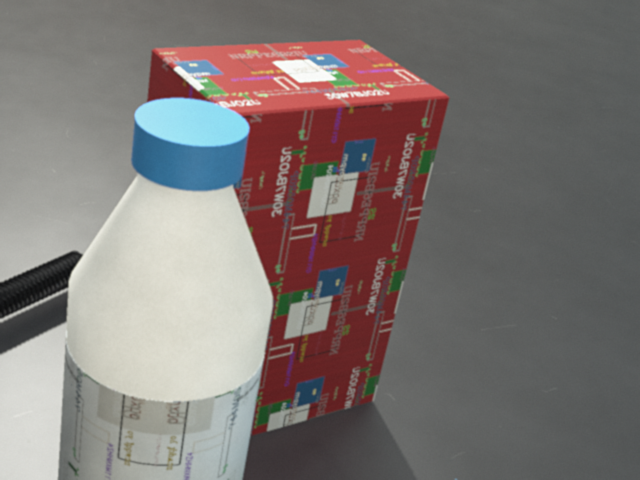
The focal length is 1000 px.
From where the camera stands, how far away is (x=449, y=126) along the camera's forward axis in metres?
0.773

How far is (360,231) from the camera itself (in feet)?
1.300

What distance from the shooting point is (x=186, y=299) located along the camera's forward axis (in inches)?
10.41

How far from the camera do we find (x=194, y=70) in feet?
1.190

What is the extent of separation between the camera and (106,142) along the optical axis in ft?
2.118

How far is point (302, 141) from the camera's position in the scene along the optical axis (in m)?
0.356

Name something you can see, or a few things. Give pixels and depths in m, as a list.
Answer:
- bottle (168, 312): 0.264 m

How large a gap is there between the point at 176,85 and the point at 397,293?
13.4 cm

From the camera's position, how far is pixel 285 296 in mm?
392

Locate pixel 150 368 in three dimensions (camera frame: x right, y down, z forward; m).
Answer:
(-0.045, 0.034, 0.268)

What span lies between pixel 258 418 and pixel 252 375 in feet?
0.444

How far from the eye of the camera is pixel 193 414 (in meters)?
0.278

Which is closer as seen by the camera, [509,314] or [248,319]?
[248,319]

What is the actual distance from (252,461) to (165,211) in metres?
0.179

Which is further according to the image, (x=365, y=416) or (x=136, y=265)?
(x=365, y=416)

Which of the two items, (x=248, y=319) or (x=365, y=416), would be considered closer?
(x=248, y=319)

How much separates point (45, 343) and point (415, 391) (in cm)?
17.2

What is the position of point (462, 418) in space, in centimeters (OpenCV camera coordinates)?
(6.5, 8.2, 45.9)
